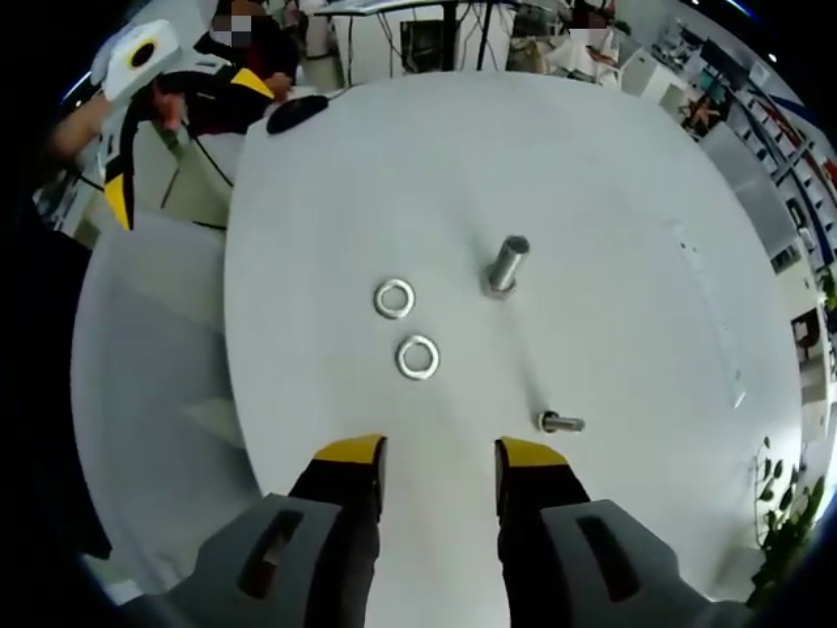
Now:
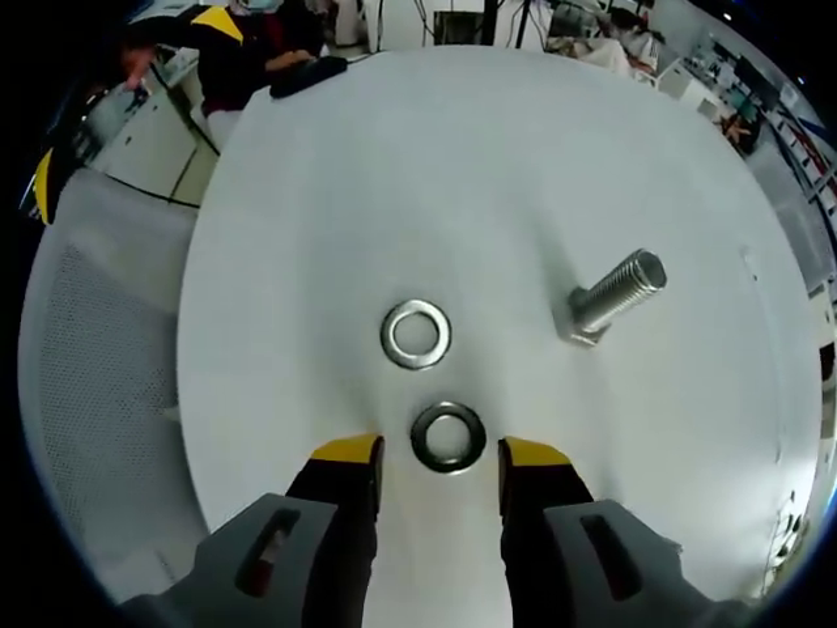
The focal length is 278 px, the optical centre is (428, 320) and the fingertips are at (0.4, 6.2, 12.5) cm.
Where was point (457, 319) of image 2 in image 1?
[417, 288]
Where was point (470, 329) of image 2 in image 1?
[425, 292]
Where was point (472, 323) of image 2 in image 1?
[427, 289]
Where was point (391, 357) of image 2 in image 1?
[380, 312]
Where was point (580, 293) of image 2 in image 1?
[492, 263]
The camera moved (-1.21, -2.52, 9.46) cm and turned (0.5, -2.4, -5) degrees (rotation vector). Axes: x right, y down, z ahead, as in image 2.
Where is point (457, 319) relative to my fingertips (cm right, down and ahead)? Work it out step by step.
In image 1: (417, 288)
Lens distortion: small
Corrected for the turn = (417, 288) rotated by (-0.5, 2.4, 5) degrees = (431, 290)
Parallax in y = 290 - 319 = -29 px
Pixels from centre = 290 - 320 = -30 px
Depth = (focal length * move down - pixels from centre * move ahead) / parallax = (278 * (-2.52) - (-30) * 9.46) / (-29) = (-700.56 - (-283.8)) / (-29) = -416.76 / (-29) = 14.4 cm
Right of the camera = (x - centre x) * depth / focal length = (457 - 428) * 14.4 / 278 = 1.5 cm
Down from the camera = (y - centre y) * depth / focal length = (319 - 320) * 14.4 / 278 = -0.1 cm
Offset = (right, down, depth) - fingertips = (1.5, -0.1, 14.4) - (0.4, 6.2, 12.5) = (1.1, -6.3, 1.9) cm
Is that point where the fingertips would close? no
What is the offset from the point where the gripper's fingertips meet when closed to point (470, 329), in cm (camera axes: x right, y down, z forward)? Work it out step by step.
In image 1: (425, 292)
Lens distortion: small
Corrected for the turn = (425, 292) rotated by (-0.5, 2.4, 5) degrees = (439, 295)
Parallax in y = 295 - 329 = -34 px
Pixels from centre = 295 - 320 = -25 px
Depth = (focal length * move down - pixels from centre * move ahead) / parallax = (278 * (-2.52) - (-25) * 9.46) / (-34) = (-700.56 - (-236.5)) / (-34) = -464.06 / (-34) = 13.6 cm
Right of the camera = (x - centre x) * depth / focal length = (470 - 428) * 13.6 / 278 = 2.1 cm
Down from the camera = (y - centre y) * depth / focal length = (329 - 320) * 13.6 / 278 = 0.4 cm
Offset = (right, down, depth) - fingertips = (2.1, 0.4, 13.6) - (0.4, 6.2, 12.5) = (1.7, -5.8, 1.1) cm
Is that point where the fingertips would close? no
